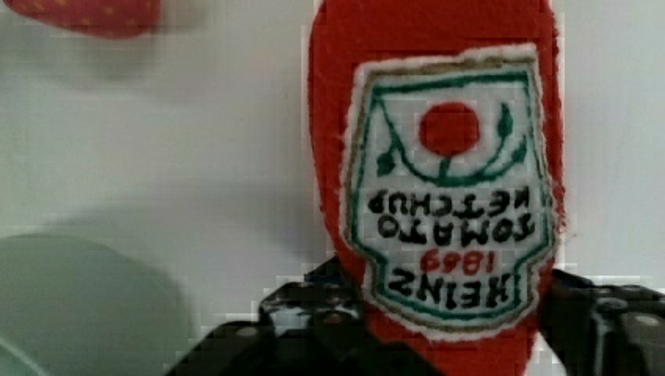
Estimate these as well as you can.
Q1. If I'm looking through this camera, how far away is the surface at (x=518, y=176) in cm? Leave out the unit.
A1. 11.4

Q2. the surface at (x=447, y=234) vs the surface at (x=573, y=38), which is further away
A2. surface at (x=573, y=38)

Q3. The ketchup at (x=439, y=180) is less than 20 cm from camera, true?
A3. yes

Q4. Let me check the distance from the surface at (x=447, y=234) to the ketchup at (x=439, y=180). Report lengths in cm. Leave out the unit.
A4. 1.3

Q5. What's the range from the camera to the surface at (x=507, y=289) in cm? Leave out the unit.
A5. 12.1

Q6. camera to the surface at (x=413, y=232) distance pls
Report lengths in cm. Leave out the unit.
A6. 11.8

